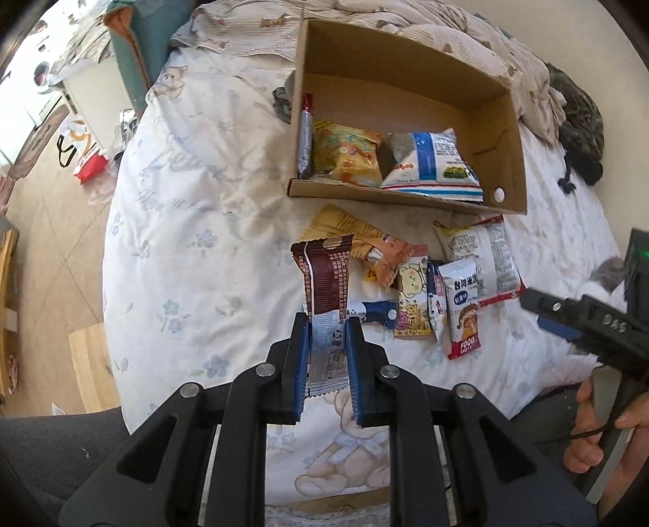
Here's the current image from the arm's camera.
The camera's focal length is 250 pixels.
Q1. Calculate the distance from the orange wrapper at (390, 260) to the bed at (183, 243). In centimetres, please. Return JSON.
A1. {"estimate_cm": 20.2}

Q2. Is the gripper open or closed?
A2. It is closed on a brown and white packet.

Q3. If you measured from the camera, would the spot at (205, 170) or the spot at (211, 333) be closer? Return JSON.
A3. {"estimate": "spot at (211, 333)"}

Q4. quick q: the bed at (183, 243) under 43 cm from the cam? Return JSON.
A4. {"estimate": true}

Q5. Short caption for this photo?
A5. Gripper picking up a packaged snack

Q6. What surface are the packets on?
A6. A white patterned bed sheet

